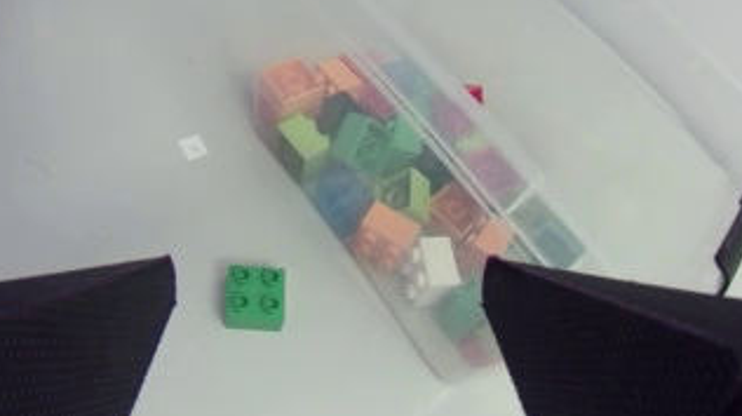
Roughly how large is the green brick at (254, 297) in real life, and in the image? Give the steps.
Actual size ≈ 3.4 cm
Opposite edges: (221, 297), (285, 297)
Size in the image = 285 − 221 = 64 px
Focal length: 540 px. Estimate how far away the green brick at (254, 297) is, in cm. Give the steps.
Depth = focal length × actual size ÷ size in the image = 540 × 3.4 ÷ 64 = 28.7 cm
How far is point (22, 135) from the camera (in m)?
0.33
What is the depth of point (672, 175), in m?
0.27
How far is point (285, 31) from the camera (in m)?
0.28
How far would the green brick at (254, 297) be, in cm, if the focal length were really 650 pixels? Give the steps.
Depth = focal length × actual size ÷ size in the image = 650 × 3.4 ÷ 64 = 34.5 cm
